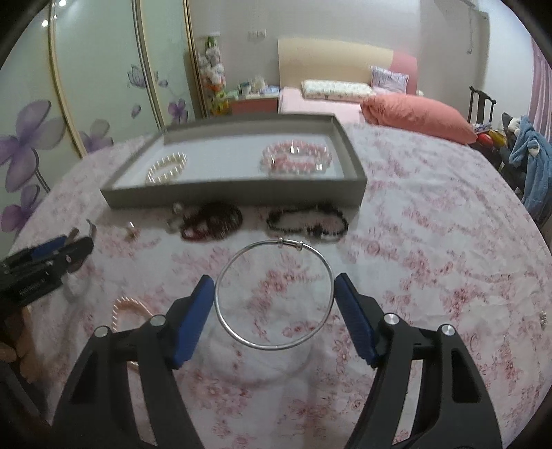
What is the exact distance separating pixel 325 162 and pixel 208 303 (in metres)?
0.213

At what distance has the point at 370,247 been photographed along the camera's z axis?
6.73 inches

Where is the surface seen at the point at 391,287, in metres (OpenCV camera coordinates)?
(0.091, 0.048, 0.143)

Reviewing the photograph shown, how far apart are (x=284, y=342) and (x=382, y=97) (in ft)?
4.462

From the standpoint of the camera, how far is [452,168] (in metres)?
0.264

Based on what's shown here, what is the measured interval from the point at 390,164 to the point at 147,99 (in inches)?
64.66

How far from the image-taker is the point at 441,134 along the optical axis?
0.850 m

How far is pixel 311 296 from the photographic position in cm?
14.6

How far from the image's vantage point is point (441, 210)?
0.644 feet

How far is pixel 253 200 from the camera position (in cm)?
20.8

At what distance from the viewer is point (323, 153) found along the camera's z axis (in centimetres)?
26.5

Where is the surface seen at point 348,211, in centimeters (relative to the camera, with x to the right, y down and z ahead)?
(7.4, -1.4, 20.3)

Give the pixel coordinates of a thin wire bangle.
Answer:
(274, 346)

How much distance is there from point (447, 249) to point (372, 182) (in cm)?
12.0

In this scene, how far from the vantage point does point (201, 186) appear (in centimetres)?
19.8

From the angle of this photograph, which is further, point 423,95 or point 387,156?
point 423,95

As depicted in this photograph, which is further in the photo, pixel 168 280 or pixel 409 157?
pixel 409 157

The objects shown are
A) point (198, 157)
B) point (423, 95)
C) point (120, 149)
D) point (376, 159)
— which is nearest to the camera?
point (376, 159)
